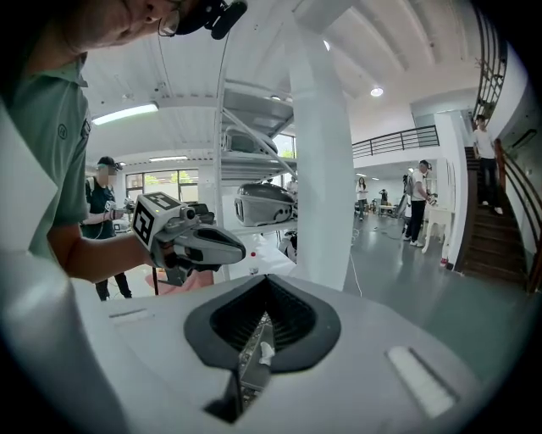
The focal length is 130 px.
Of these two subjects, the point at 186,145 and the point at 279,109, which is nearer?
the point at 279,109

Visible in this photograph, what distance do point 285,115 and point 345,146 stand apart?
2.030 ft

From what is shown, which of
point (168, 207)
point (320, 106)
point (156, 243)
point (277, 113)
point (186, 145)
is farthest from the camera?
point (186, 145)

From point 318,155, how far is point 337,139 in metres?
0.154

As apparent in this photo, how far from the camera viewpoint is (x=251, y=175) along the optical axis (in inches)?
54.41

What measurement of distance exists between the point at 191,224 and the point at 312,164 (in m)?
0.596

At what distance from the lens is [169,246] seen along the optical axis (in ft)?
0.511

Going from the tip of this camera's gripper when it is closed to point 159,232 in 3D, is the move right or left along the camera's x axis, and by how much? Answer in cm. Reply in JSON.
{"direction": "left", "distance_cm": 14.9}

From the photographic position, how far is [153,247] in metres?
0.144

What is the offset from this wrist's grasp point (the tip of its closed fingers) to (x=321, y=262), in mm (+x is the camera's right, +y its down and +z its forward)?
(270, 192, 498)

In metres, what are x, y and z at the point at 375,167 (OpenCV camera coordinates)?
(4.930, -2.183, 4.776)

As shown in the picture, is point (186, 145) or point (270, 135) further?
point (186, 145)

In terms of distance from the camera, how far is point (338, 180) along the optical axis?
1.910ft

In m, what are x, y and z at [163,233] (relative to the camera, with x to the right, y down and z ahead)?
(-0.151, 0.027, 0.150)

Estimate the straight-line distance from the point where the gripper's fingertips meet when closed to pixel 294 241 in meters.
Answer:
1.482

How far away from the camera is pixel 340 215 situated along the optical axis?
614 millimetres

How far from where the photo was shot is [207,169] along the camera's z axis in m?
5.032

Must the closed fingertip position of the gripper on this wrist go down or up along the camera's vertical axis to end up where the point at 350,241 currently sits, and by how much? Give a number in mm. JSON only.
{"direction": "down", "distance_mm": 107}

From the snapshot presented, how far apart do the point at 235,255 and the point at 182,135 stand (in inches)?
156.10

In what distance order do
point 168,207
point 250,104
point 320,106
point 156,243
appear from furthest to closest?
1. point 250,104
2. point 320,106
3. point 168,207
4. point 156,243

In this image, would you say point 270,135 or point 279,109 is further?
point 270,135

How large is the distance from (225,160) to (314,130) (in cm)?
58.4

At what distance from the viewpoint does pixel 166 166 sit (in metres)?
4.619

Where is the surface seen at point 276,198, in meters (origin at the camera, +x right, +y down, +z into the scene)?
(0.044, -0.099, 0.814)

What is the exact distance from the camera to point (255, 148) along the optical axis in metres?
0.776

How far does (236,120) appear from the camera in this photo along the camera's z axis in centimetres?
59.9

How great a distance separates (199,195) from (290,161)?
5269 millimetres
